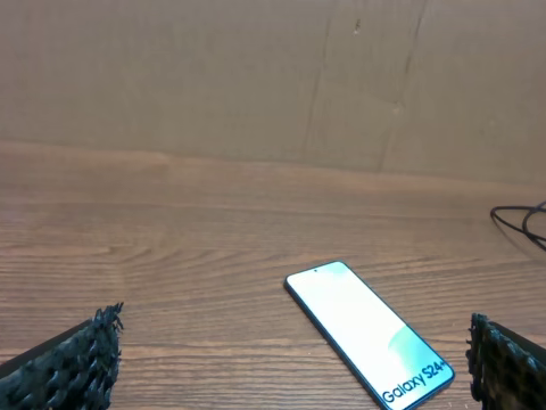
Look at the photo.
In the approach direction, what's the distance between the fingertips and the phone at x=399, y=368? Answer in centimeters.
13.6
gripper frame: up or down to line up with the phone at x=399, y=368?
down
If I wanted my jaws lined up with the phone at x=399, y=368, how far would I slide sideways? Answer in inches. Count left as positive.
-3.2
